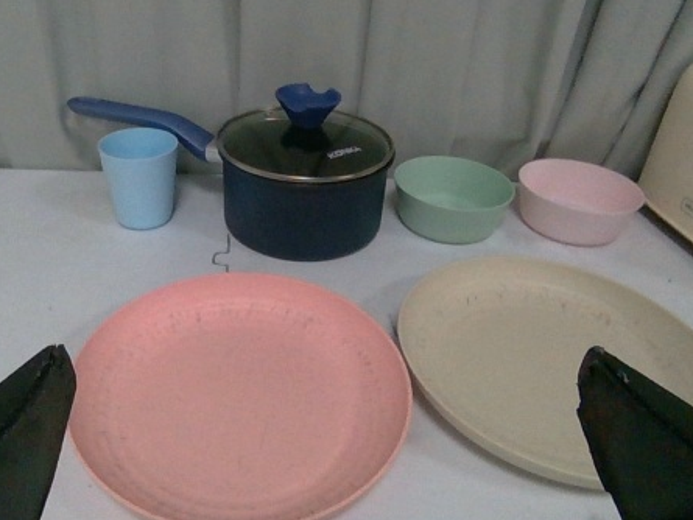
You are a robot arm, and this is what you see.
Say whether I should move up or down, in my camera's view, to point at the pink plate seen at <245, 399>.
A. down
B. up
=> A.
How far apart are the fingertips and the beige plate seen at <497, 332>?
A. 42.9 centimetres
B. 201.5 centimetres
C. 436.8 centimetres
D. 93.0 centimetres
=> A.
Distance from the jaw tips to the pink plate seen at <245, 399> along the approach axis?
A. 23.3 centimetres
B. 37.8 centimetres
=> A.
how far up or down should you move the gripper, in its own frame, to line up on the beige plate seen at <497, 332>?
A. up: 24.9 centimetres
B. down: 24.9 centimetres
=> B.
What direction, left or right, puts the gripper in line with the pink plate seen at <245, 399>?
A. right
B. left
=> B.
